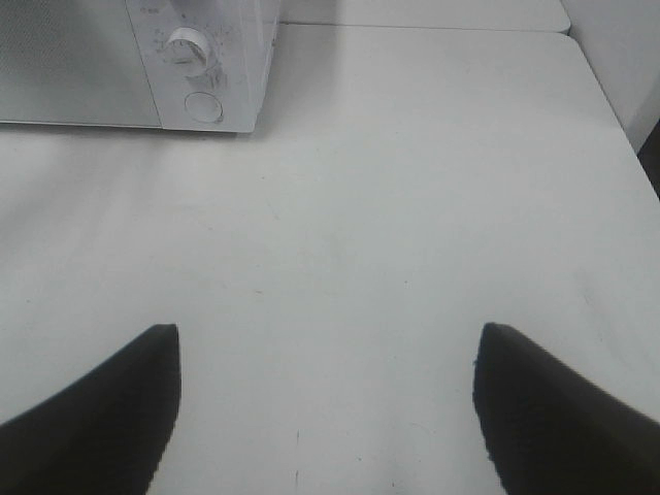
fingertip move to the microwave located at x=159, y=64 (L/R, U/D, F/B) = Left: 14.4 cm, up: 4.4 cm, forward: 38.7 cm.
